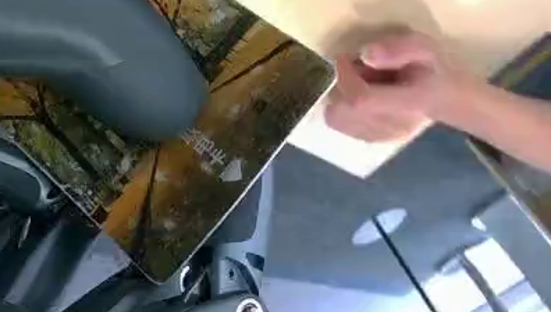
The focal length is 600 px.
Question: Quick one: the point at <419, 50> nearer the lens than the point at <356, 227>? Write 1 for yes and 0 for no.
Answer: 1

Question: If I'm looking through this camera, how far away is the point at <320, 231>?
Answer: approx. 2.68 meters

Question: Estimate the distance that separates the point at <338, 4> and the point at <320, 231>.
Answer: approx. 2.28 meters

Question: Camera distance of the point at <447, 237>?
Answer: approx. 3.53 meters

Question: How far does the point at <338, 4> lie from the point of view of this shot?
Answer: approx. 0.44 meters

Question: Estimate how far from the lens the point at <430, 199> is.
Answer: approx. 2.98 meters

